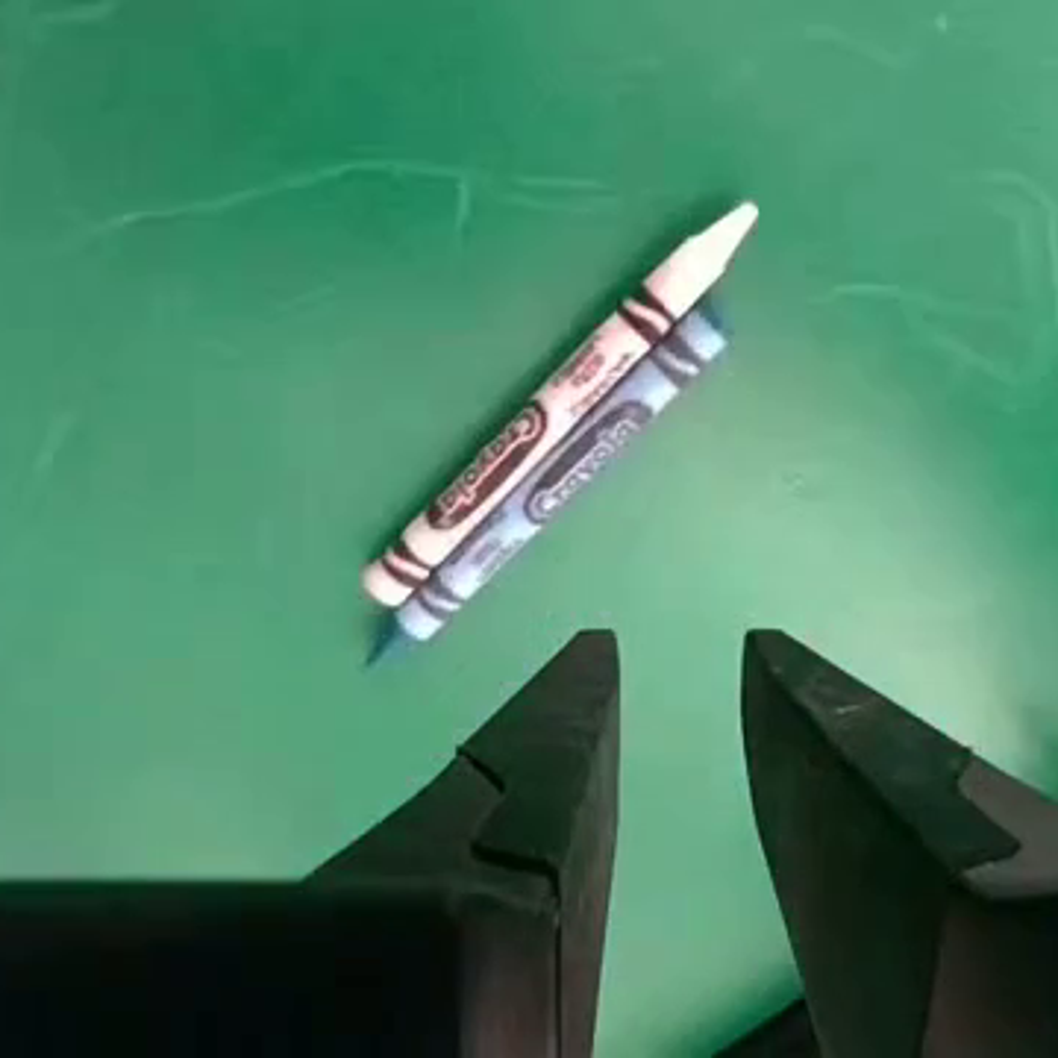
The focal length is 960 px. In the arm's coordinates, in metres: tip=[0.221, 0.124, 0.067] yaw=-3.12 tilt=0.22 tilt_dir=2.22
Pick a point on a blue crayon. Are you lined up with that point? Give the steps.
Blue crayon: pixel (583, 462)
Spot straight below the gripper: (625, 435)
Offset right in the image ≈ -0.007 m
Offset up in the image ≈ -0.004 m
Image right, in the arm's axes = (cos(yaw), sin(yaw)) = (cos(-3.12), sin(-3.12)) = (-1.000, -0.022)
Image up, in the arm's axes = (-sin(yaw), cos(yaw)) = (0.022, -1.000)
Move = offset right · image right + offset up · image up = -0.007 · (-1.000, -0.022) + (-0.004) · (0.022, -1.000) = (0.007, 0.004) m
New position = tip + move = (0.221, 0.124) + (0.007, 0.004) = (0.228, 0.128) m
Length of the move = √(0.007² + 0.004²) = 0.008 m
Lined up (within 0.02 m)? 0.008 < 0.02, so yes
